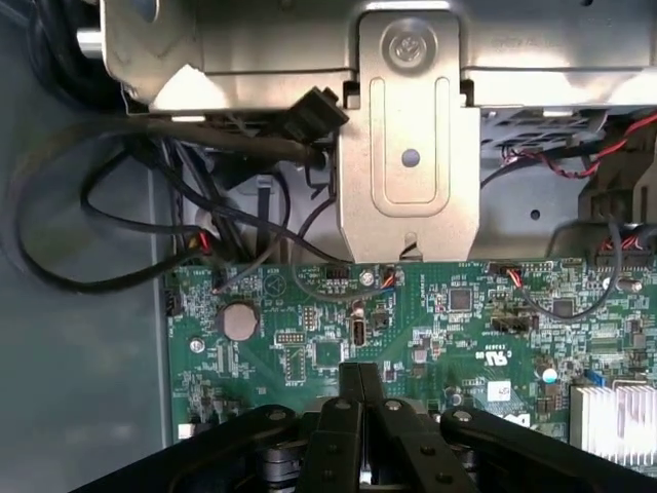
What's the distance between the spot at pixel x=584, y=309 and the metal bracket seen at x=412, y=133, in inches? It may not be in the frame, in which case answer None. Answer: 6.5
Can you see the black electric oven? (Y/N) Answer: N.
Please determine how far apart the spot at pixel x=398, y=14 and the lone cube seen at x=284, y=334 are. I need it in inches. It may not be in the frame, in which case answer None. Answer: None
